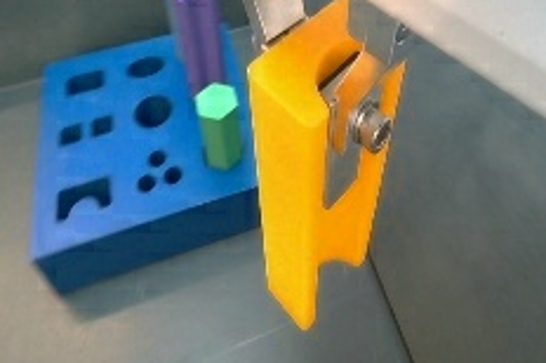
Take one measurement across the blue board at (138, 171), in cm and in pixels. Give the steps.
Actual span: about 22.9 cm
Opposite edges: (110, 51), (159, 258)
Apparent span = sqrt((159 - 110)^2 + (258 - 51)^2) = 213 px
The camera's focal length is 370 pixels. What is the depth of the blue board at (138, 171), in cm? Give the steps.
Depth = focal length * actual span / apparent span = 370 * 22.9 / 213 = 39.8 cm
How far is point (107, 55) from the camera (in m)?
0.463
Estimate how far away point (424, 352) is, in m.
0.323
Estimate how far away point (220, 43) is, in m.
0.378
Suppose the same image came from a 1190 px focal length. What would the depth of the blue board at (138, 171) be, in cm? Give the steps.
Depth = focal length * actual span / apparent span = 1190 * 22.9 / 213 = 127.9 cm
